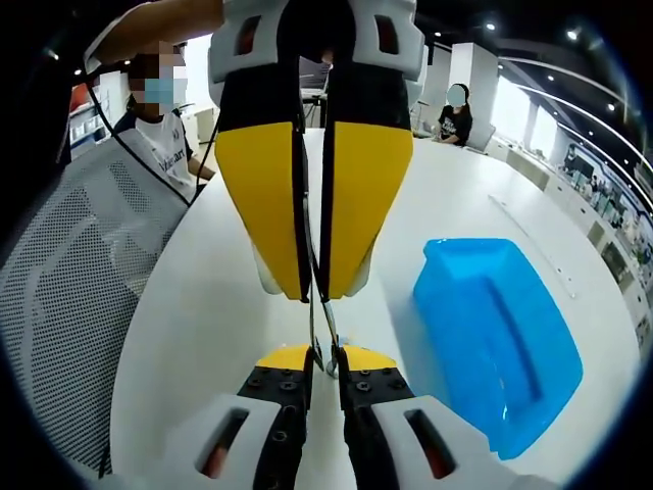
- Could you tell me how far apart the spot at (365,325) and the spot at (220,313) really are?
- 11.5 centimetres
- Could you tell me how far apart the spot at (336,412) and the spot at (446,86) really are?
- 461.4 centimetres
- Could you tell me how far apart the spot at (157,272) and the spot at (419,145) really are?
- 75.0 centimetres
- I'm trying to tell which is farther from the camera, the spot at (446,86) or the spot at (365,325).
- the spot at (446,86)
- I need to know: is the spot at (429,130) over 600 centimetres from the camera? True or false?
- false
